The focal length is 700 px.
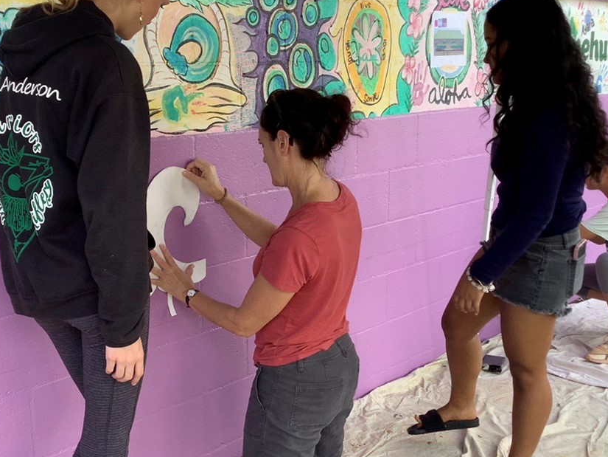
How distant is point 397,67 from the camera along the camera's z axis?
2.89 metres

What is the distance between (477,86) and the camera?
3330mm

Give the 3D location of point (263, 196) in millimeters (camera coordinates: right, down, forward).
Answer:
(-140, -110, 2391)

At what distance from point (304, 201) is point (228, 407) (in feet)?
3.03

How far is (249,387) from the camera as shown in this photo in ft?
8.18

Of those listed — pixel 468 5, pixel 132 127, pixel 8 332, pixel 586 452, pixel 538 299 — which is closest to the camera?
pixel 132 127

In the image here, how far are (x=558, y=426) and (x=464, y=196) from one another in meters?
1.12

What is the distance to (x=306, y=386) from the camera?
6.18ft

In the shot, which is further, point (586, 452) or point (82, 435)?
point (586, 452)

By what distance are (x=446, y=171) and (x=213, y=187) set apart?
147 centimetres

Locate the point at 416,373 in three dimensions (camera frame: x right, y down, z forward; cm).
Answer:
(51, 67, 323)

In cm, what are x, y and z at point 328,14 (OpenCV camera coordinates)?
(8, -76, 254)

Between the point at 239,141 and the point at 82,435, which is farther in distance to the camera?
the point at 239,141

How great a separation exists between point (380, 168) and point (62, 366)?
1512 millimetres

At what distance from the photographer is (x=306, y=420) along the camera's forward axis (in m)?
1.90

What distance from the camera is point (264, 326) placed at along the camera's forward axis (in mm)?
1887

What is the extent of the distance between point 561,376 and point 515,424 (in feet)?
3.67

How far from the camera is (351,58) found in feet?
8.77

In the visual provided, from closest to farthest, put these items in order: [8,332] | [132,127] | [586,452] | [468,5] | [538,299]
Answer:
[132,127], [8,332], [538,299], [586,452], [468,5]

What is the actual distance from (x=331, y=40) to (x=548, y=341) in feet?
4.16

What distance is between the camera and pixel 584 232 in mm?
3367

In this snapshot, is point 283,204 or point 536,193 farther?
point 283,204

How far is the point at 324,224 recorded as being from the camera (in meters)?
1.79
